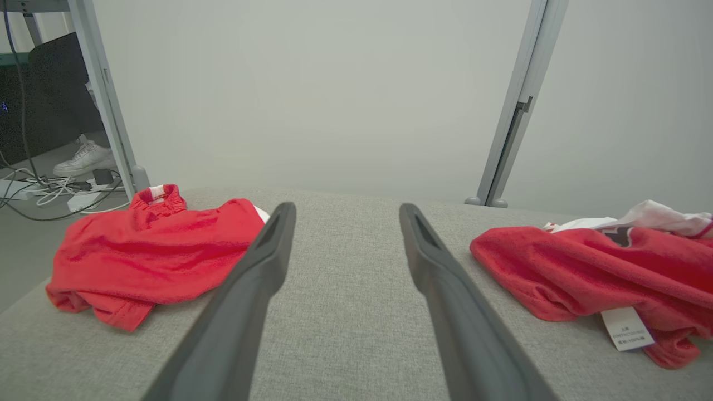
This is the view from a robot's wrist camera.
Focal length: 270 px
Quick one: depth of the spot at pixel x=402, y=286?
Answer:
26.2 cm
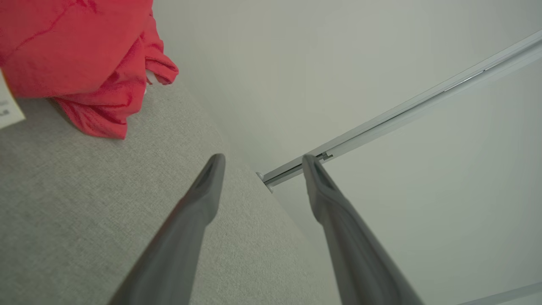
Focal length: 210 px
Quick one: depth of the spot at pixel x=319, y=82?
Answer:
63.0 cm
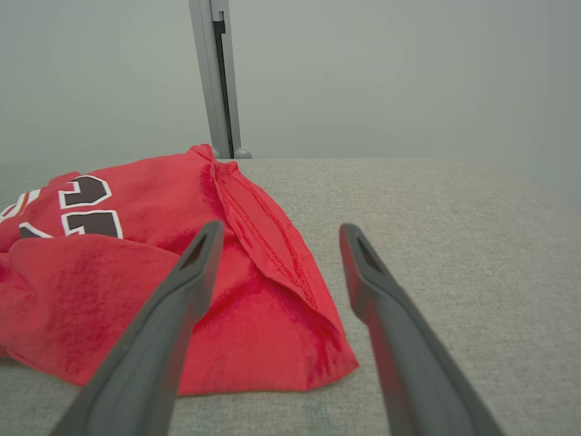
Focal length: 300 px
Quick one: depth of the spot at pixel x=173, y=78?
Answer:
55.2 cm
